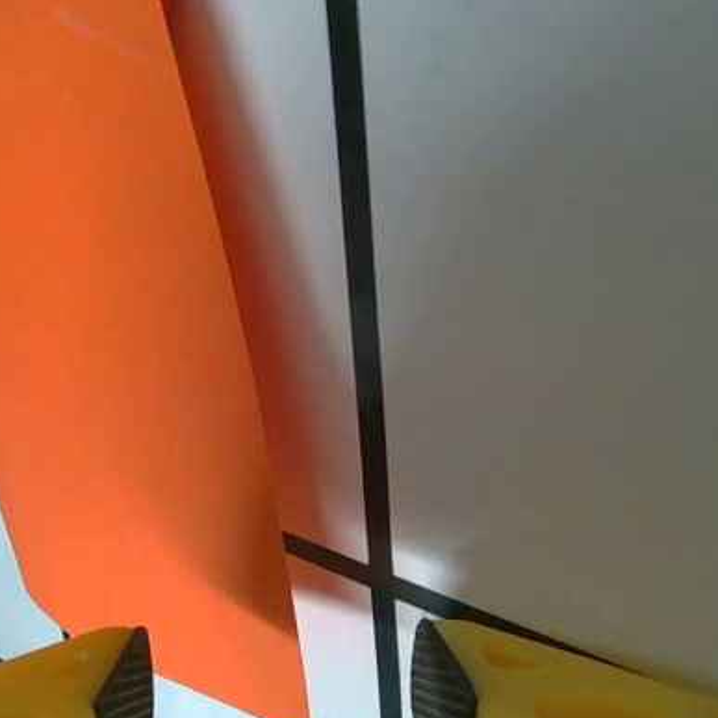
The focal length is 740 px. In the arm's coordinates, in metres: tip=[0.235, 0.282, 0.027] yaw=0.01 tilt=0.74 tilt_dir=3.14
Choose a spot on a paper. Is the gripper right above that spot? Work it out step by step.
Paper: pixel (101, 346)
Going straight down, the gripper lands at: (360, 593)
Error right in the picture ≈ -0.050 m
Error up in the picture ≈ 0.025 m
Picture right, in the arm's axes = (cos(yaw), sin(yaw)) = (cos(0.01), sin(0.01)) = (1.000, 0.010)
Picture up, in the arm's axes = (-sin(yaw), cos(yaw)) = (-0.010, 1.000)
Move = error right · picture right + error up · picture up = -0.050 · (1.000, 0.010) + 0.025 · (-0.010, 1.000) = (-0.050, 0.025) m
New position = tip + move = (0.235, 0.282) + (-0.050, 0.025) = (0.185, 0.307) m
Distance to move = √((-0.050)² + 0.025²) = 0.056 m
Lined up (within 0.02 m)? 0.056 ≥ 0.02, so no
